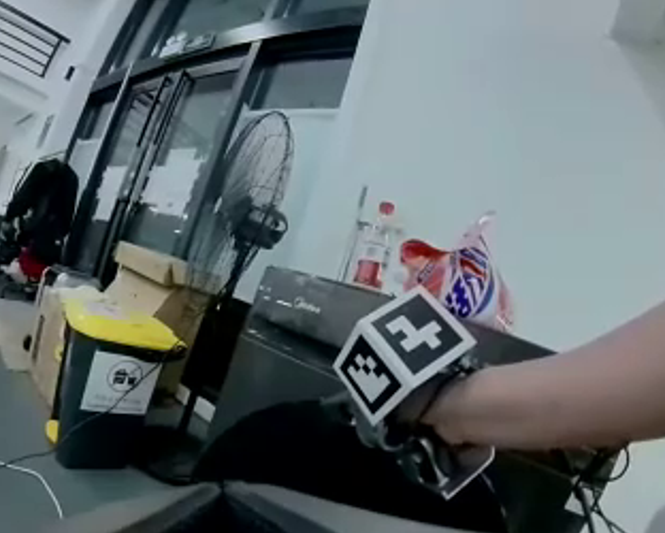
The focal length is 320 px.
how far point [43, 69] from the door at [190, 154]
roughly 3.93 m

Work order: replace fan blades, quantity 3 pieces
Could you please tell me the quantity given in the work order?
3 pieces

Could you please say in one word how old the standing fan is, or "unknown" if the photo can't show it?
Unknown

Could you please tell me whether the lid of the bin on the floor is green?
No, it's yellow.

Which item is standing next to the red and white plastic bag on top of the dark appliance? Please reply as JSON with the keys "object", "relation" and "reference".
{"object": "bottle with a red cap", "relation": "next to", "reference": "red and white plastic bag"}

